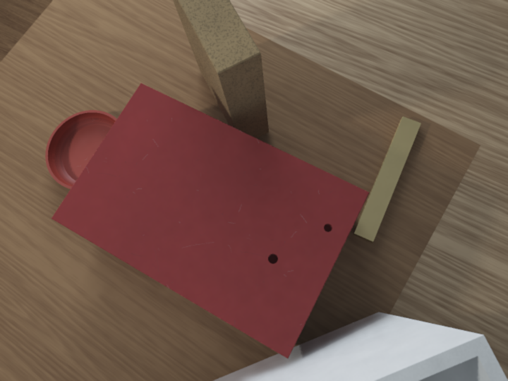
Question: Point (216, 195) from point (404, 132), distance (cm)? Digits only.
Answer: 19

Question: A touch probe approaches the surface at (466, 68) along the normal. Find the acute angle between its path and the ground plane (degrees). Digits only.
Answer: 90

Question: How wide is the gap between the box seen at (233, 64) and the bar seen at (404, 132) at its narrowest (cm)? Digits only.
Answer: 11

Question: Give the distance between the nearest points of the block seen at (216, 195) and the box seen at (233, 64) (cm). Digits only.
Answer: 1

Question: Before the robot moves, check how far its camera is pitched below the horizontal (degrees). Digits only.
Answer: 75

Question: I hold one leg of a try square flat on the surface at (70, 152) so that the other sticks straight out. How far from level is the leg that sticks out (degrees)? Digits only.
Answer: 90

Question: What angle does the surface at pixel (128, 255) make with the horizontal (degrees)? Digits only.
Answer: 0

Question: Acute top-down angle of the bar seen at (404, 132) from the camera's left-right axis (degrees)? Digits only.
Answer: 65

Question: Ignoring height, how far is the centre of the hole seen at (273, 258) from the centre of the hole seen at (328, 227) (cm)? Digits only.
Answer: 5

